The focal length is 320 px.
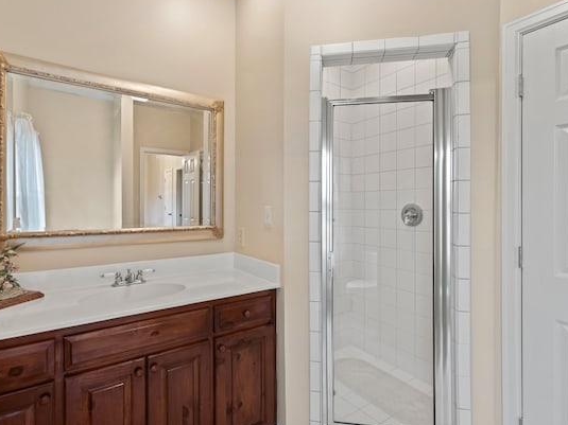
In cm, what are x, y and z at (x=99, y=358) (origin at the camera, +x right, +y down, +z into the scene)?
(-74, 59, 125)

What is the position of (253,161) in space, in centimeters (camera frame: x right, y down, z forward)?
(-20, -33, 202)

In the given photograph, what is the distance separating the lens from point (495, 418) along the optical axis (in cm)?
155

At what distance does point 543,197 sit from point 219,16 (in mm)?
2161

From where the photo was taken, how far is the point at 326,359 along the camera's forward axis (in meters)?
1.75

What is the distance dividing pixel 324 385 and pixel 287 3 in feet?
6.87

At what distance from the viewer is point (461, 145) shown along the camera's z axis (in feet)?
5.13

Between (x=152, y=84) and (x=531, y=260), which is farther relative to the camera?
(x=152, y=84)

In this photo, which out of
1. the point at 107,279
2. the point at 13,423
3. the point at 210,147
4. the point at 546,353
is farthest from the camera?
the point at 210,147

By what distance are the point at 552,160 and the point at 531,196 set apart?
0.55ft

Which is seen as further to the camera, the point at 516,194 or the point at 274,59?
the point at 274,59

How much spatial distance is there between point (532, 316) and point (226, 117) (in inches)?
79.9

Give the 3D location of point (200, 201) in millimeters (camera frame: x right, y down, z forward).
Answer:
(-566, -72, 2104)

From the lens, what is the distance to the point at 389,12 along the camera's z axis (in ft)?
5.28

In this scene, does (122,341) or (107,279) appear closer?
(122,341)

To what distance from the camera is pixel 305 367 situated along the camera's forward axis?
5.64 ft

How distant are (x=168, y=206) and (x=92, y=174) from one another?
452 mm

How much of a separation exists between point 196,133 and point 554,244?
6.49 feet

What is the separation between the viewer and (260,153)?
1954mm

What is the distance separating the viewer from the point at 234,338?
1.62m

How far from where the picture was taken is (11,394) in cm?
108

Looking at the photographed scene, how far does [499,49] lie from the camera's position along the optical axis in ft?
4.99

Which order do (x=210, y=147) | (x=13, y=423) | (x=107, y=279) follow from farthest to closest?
(x=210, y=147)
(x=107, y=279)
(x=13, y=423)
